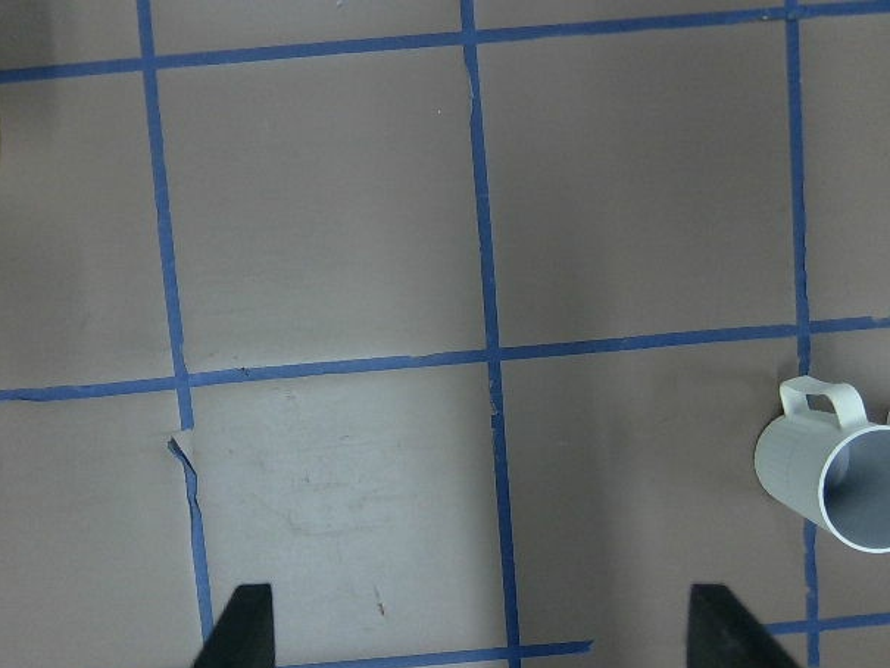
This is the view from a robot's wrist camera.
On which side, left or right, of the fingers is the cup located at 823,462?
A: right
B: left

A: right

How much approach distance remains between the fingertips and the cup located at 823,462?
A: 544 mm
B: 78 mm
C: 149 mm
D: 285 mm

D: 285 mm

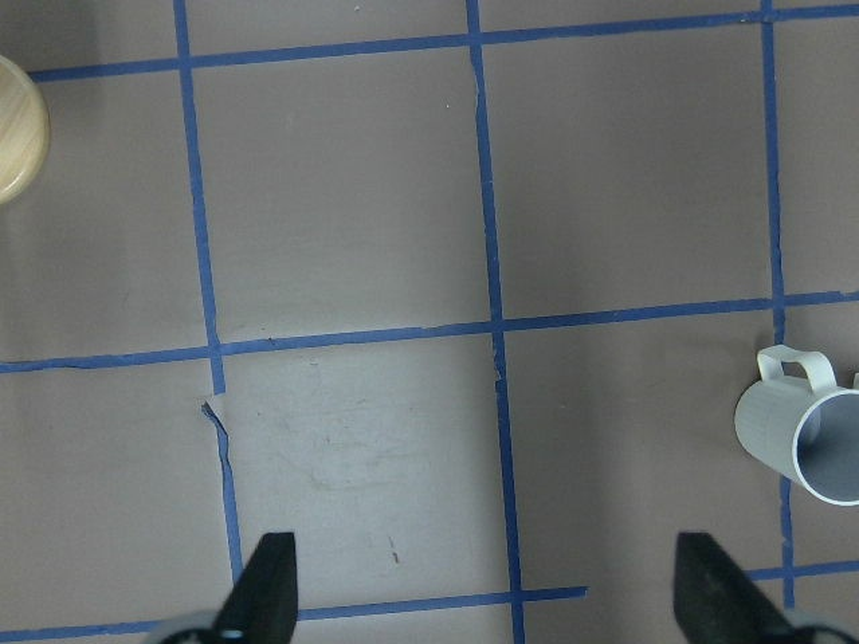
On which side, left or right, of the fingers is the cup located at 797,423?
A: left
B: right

B: right

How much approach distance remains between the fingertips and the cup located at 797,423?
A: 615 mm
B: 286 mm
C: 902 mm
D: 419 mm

B: 286 mm

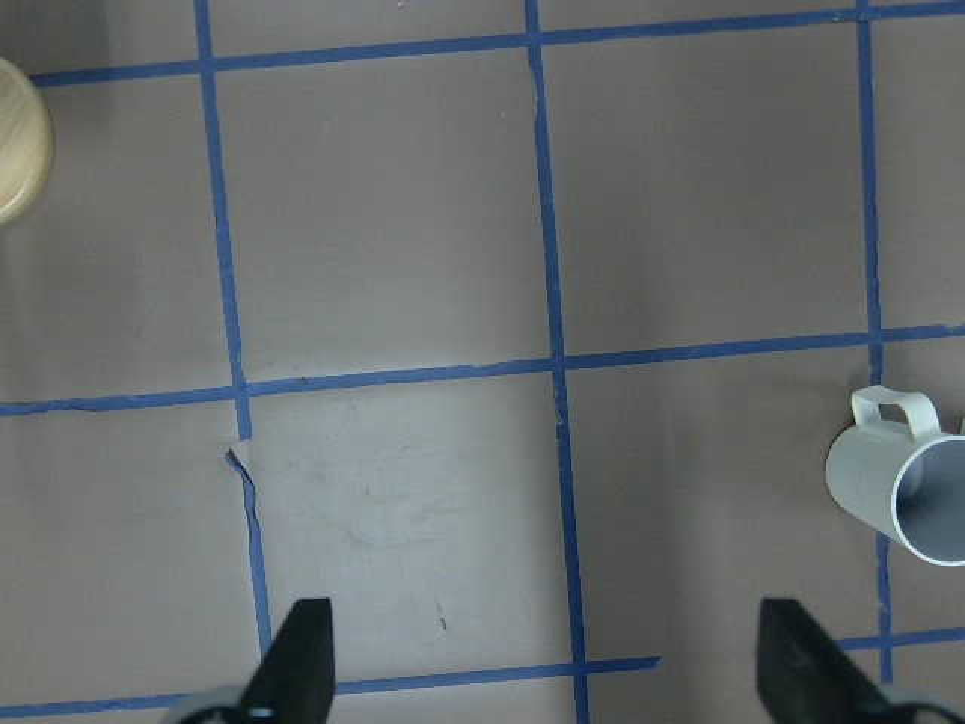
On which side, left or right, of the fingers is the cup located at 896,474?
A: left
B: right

B: right

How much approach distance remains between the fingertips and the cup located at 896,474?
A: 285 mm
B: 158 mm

A: 285 mm

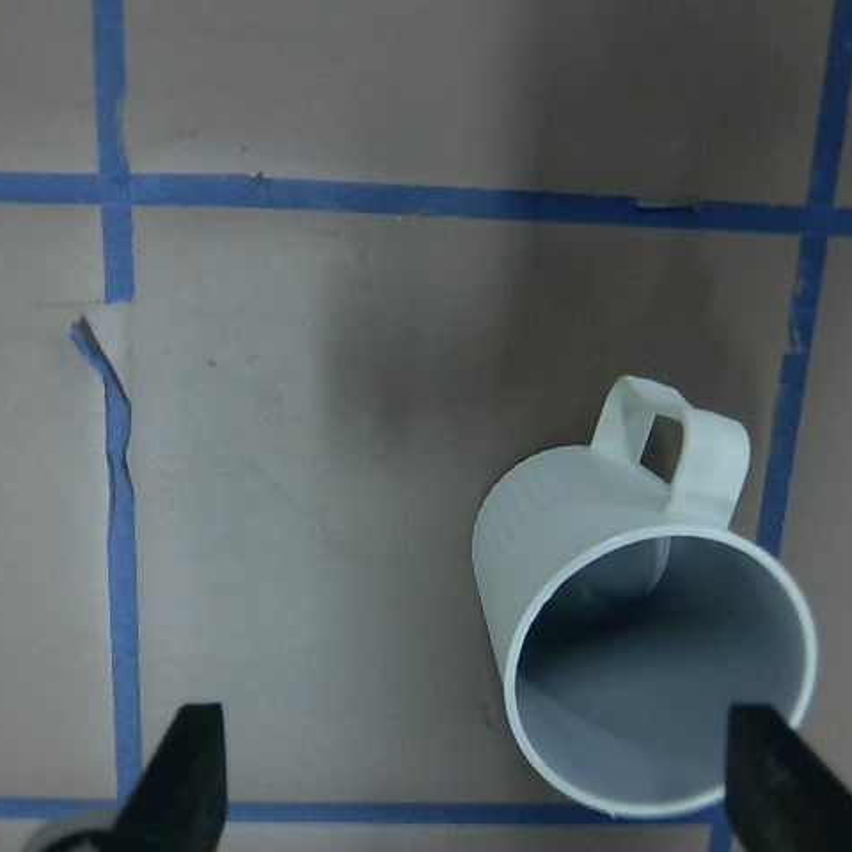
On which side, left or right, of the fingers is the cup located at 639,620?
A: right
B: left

A: right

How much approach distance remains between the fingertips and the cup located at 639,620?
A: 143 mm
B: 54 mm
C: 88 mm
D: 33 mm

A: 143 mm

